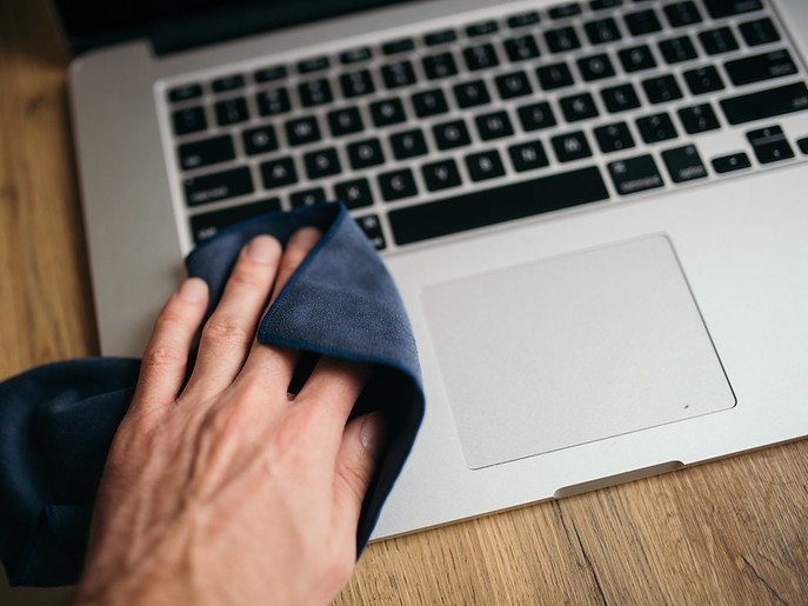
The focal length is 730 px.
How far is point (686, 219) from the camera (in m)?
0.30
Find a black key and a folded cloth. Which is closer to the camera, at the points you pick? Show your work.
Black key: at (498, 206), depth ≈ 30.4 cm
Folded cloth: at (85, 401), depth ≈ 26.9 cm
Comparison: 26.9 < 30.4
Closer to the camera: folded cloth
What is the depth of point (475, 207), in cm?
30.4
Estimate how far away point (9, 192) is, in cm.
33.3
